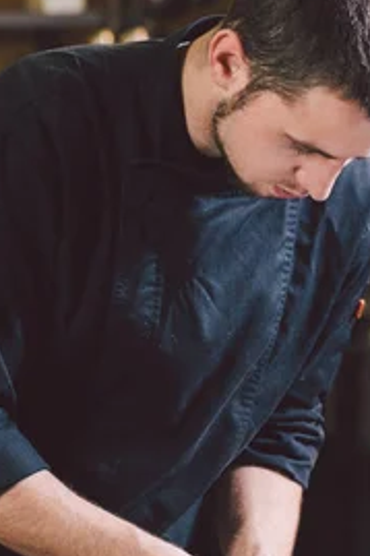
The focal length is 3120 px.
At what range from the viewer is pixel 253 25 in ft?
9.59

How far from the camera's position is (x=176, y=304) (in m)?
3.19

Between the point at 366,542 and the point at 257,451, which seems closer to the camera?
the point at 257,451

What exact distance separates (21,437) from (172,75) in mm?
429

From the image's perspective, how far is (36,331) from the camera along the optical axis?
317 cm

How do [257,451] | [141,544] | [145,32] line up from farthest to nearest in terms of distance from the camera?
[145,32], [257,451], [141,544]

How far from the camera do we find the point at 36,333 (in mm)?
3171

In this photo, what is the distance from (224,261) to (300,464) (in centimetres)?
39

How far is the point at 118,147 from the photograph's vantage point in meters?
3.17

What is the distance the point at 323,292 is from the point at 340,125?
492 mm

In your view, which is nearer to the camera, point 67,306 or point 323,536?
point 67,306

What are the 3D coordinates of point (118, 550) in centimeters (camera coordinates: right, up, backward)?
(-6, -26, -291)

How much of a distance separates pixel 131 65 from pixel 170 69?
0.05 metres

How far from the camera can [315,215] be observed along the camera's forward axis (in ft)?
10.9

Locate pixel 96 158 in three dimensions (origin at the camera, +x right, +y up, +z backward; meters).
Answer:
(-0.09, 0.12, -3.15)

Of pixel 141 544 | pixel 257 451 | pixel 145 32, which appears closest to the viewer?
pixel 141 544

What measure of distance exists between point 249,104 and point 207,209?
0.24 meters

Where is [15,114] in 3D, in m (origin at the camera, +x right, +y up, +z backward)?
(-0.17, 0.16, -3.12)

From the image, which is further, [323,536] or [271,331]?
[323,536]

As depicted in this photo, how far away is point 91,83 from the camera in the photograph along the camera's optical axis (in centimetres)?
320

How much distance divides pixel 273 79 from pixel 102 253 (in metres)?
0.33

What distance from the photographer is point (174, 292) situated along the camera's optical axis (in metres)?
3.19

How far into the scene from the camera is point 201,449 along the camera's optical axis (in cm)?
334
